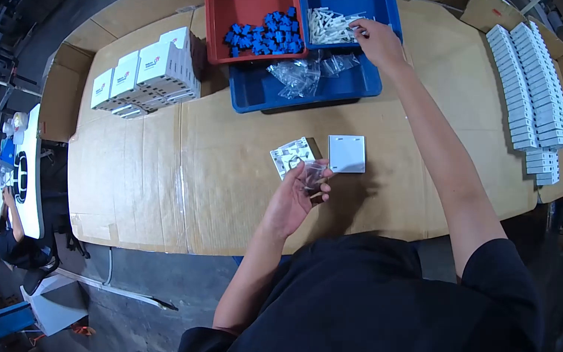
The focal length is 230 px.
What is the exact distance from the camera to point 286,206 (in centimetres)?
41.3

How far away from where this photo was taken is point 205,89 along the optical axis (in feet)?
1.834

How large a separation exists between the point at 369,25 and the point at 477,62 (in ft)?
1.567

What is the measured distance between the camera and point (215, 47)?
0.480 metres

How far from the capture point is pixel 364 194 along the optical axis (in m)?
0.506

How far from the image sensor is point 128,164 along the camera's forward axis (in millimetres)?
576

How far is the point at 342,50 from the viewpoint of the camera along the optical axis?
20.20 inches

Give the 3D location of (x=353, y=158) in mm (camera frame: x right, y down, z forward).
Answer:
(165, -40, 508)

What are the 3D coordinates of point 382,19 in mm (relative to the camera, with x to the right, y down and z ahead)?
(248, -393, 436)

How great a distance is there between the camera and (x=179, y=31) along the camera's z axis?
18.19 inches

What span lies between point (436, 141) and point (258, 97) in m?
0.409

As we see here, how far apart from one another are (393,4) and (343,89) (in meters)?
0.266

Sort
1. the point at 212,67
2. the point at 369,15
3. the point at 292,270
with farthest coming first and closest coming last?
1. the point at 212,67
2. the point at 369,15
3. the point at 292,270

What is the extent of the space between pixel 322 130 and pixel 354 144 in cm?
8.1

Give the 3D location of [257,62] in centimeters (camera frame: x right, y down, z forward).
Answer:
(-6.3, -28.8, 53.4)

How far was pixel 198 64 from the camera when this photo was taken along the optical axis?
0.535m

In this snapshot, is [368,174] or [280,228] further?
[368,174]

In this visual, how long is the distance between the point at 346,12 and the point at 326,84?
0.206 meters

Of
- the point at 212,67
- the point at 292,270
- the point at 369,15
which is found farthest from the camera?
the point at 212,67

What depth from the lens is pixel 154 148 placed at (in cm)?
56.8

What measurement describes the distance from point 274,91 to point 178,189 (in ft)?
1.141

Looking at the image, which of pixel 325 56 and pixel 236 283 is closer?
pixel 236 283
